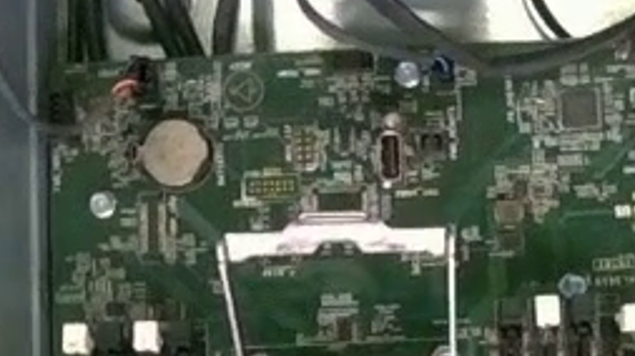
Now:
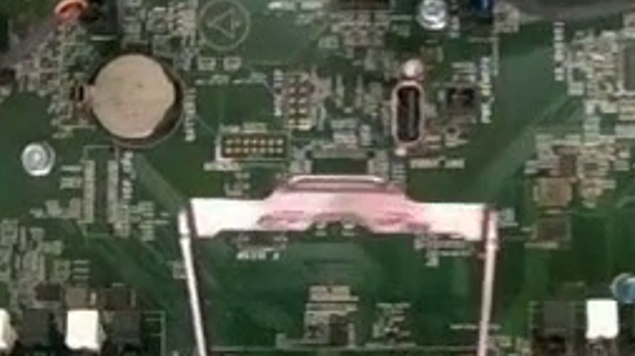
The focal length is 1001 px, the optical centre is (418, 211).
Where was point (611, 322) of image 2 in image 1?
[555, 313]
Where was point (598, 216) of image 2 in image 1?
[546, 229]
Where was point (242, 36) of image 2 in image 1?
[257, 100]
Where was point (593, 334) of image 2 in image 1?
[542, 323]
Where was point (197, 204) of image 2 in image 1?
[228, 237]
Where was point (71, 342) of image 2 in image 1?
[137, 346]
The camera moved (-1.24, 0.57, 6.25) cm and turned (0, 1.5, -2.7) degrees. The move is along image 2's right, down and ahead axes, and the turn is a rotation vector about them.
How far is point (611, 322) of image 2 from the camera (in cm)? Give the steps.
In image 1: (555, 313)
Lens distortion: small
Corrected for the turn = (555, 313) rotated by (0, -1.5, 2.7) degrees = (523, 318)
Parallax in x = 523 − 611 = -88 px
Pixels from centre = 523 − 418 = 105 px
Depth = (focal length × move right − pixels from centre × move ahead) / parallax = (1001 × (-1.24) − 105 × 6.25) / (-88) = (-1241.24 − 656.25) / (-88) = -1897.49 / (-88) = 21.6 cm
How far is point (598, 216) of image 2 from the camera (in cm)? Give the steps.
In image 1: (546, 229)
Lens distortion: small
Corrected for the turn = (546, 229) rotated by (0, -1.5, 2.7) degrees = (518, 234)
Parallax in x = 518 − 598 = -80 px
Pixels from centre = 518 − 418 = 100 px
Depth = (focal length × move right − pixels from centre × move ahead) / parallax = (1001 × (-1.24) − 100 × 6.25) / (-80) = (-1241.24 − 625) / (-80) = -1866.24 / (-80) = 23.3 cm
